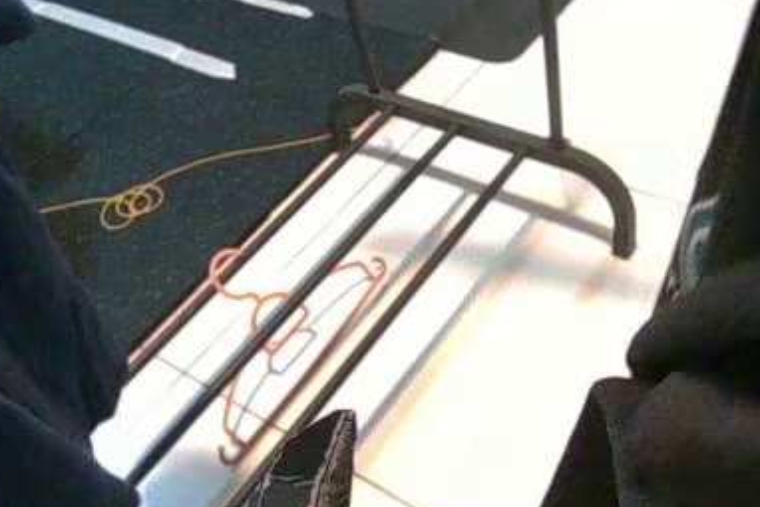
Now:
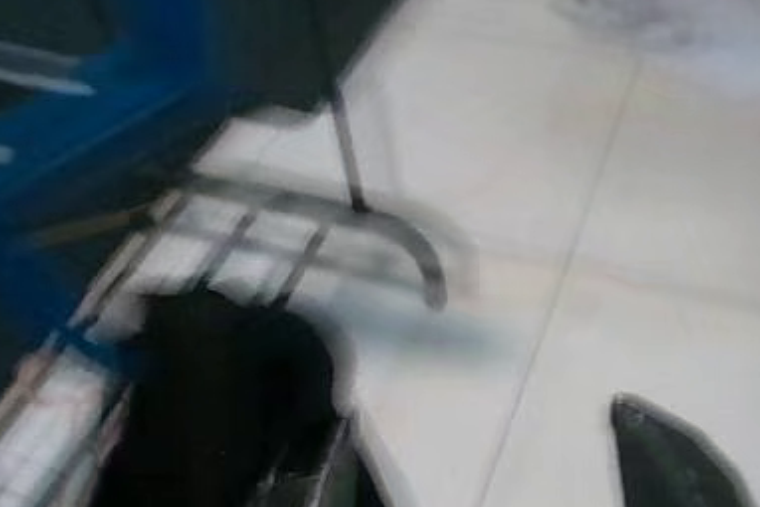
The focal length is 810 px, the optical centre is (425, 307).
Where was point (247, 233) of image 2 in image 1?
[437, 160]
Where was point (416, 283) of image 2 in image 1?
[606, 226]
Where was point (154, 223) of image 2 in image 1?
[349, 142]
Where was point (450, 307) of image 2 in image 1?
[638, 255]
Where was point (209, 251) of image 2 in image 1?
[398, 174]
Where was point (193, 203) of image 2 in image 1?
[390, 126]
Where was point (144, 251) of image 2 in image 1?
[335, 168]
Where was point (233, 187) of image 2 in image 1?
[432, 114]
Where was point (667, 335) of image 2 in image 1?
out of view
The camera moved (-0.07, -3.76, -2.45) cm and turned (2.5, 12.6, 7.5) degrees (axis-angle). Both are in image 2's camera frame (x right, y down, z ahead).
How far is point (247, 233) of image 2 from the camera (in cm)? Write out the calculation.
Match in image 1: (437, 160)
Lens distortion: small
Corrected for the turn = (437, 160) rotated by (-2.5, -12.6, -7.5) degrees = (240, 205)
Disparity in y = 205 - 233 = -28 px
Pixels from centre = 205 - 307 = -102 px
Depth = (focal length * move down - pixels from centre * move ahead) / disparity = (810 * (-3.76) - (-102) * (-2.45)) / (-28) = (-3045.6 - 249.9) / (-28) = -3295.5 / (-28) = 117.7 cm
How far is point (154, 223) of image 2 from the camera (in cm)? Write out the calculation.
Match in image 1: (349, 142)
Lens distortion: small
Corrected for the turn = (349, 142) rotated by (-2.5, -12.6, -7.5) degrees = (144, 195)
Disparity in y = 195 - 223 = -28 px
Pixels from centre = 195 - 307 = -112 px
Depth = (focal length * move down - pixels from centre * move ahead) / disparity = (810 * (-3.76) - (-112) * (-2.45)) / (-28) = (-3045.6 - 274.4) / (-28) = -3320 / (-28) = 118.6 cm
